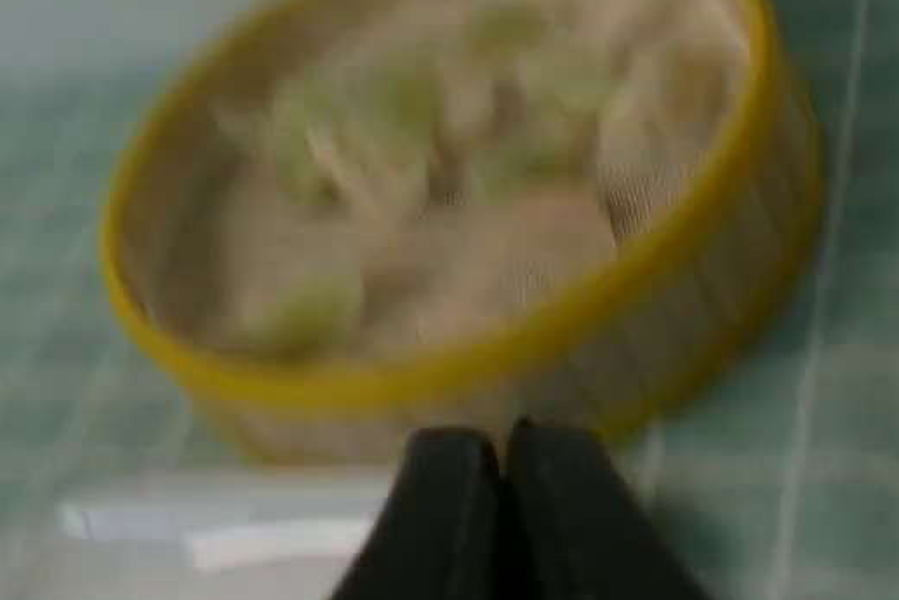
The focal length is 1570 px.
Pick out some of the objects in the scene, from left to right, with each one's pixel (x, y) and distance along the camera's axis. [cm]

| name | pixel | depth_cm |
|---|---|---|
| green vegetable | [289, 159] | 61.9 |
| green vegetable | [317, 315] | 56.7 |
| green vegetable | [402, 98] | 59.9 |
| green vegetable | [503, 30] | 62.3 |
| green vegetable | [541, 152] | 56.5 |
| green vegetable | [562, 79] | 57.8 |

